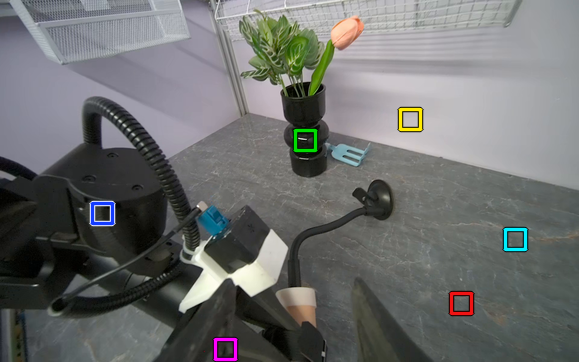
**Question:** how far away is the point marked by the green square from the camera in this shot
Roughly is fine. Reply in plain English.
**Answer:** The point marked by the green square has a depth from the camera of 44 centimeters.

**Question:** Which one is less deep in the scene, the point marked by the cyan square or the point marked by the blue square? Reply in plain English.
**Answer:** When the point marked by the cyan square and the point marked by the blue square are compared by distance to the camera, the closer is the point marked by the blue square.

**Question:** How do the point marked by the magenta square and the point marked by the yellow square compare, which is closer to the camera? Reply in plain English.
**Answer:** Checking the point marked by the magenta square against the point marked by the yellow square, the one with less depth is the point marked by the magenta square.

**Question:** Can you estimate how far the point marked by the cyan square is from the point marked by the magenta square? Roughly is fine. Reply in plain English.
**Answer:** The real-world distance between the point marked by the magenta square and the point marked by the cyan square is approximately 45 centimeters.

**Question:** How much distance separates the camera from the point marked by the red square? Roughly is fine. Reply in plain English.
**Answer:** Measured from the camera, the point marked by the red square is 27 centimeters away.

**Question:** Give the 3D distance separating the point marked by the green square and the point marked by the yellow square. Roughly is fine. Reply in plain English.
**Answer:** The straight-line distance between the point marked by the green square and the point marked by the yellow square is 28 centimeters.

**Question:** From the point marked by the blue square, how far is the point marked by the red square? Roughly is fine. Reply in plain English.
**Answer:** The 3D distance between the point marked by the blue square and the point marked by the red square comes to 39 centimeters.

